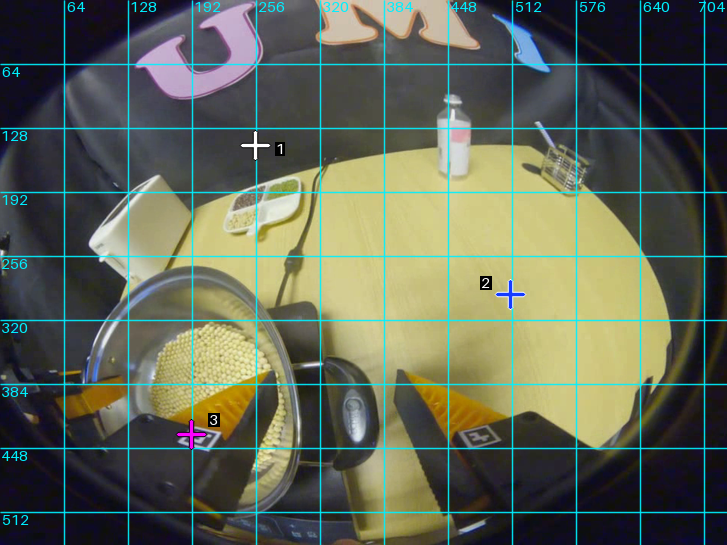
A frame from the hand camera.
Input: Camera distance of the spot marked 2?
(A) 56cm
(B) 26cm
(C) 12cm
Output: B
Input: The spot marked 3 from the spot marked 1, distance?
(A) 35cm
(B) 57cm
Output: B
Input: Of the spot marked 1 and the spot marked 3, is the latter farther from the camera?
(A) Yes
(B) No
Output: B
